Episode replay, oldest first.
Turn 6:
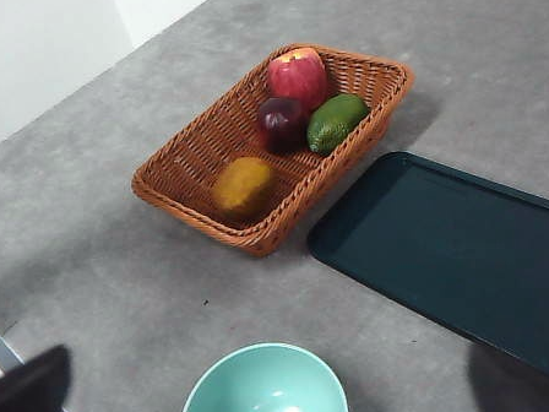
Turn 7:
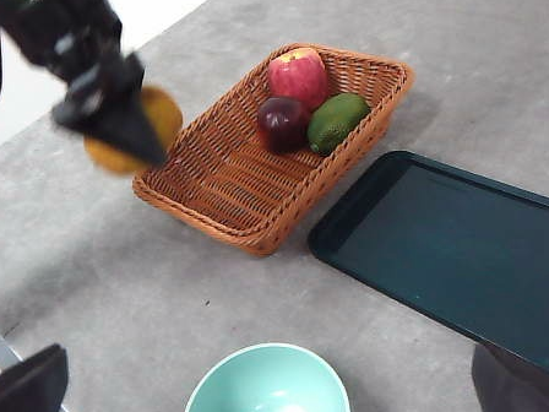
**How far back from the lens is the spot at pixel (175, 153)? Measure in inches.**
24.1 inches

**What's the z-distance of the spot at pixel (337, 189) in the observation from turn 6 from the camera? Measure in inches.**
23.4 inches

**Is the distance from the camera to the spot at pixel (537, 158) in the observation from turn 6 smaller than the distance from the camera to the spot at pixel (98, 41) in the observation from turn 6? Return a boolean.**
true

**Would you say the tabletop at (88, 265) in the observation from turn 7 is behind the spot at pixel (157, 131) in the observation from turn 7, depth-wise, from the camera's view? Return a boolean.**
true

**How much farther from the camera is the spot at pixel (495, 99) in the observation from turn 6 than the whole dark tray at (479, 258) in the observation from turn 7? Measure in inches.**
5.8 inches

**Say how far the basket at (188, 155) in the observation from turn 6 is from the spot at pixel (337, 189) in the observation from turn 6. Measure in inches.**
6.8 inches

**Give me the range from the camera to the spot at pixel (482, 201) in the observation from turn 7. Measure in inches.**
20.9 inches

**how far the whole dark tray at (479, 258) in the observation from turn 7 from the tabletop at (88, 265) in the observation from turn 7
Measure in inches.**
15.8 inches

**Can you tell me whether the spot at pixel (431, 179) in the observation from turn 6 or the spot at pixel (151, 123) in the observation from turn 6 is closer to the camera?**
the spot at pixel (431, 179) in the observation from turn 6

